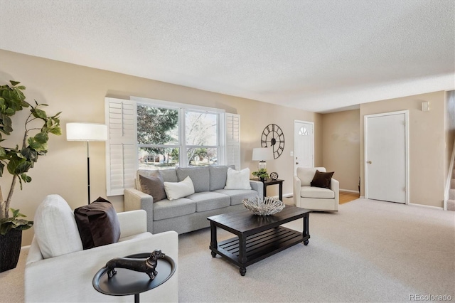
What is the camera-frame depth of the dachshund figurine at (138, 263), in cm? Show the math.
Edge pixels: (104, 267), (165, 254)
Real size parallel to the image plane ≈ 33.1 cm
Apparent size = √((165 - 104)² + (267 - 254)²) = 62 px
Focal length ≈ 230 px
Depth = focal length · real size / apparent size = 230 · 33.1 / 62 = 122.8 cm
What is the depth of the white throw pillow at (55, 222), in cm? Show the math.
Edge pixels: (46, 196), (62, 255)
Real size parallel to the image plane ≈ 37.1 cm
Apparent size = √((62 - 46)² + (255 - 196)²) = 61 px
Depth = focal length · real size / apparent size = 230 · 37.1 / 61 = 139.9 cm
